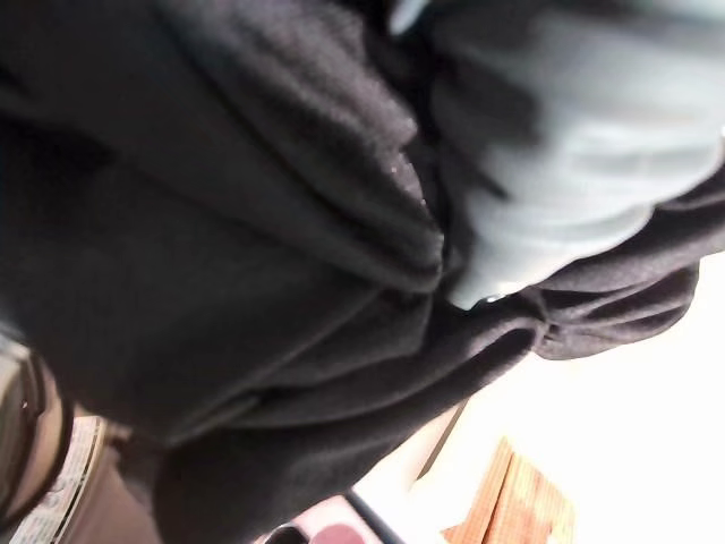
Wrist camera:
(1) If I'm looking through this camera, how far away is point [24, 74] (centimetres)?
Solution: 6.5 cm.
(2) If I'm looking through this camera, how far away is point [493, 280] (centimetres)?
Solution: 8.5 cm.
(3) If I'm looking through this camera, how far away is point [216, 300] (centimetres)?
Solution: 6.9 cm.
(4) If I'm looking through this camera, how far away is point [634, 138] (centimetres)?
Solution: 6.2 cm.
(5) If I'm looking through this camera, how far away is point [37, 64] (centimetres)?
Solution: 6.5 cm.
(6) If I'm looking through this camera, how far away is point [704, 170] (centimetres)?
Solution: 6.9 cm.
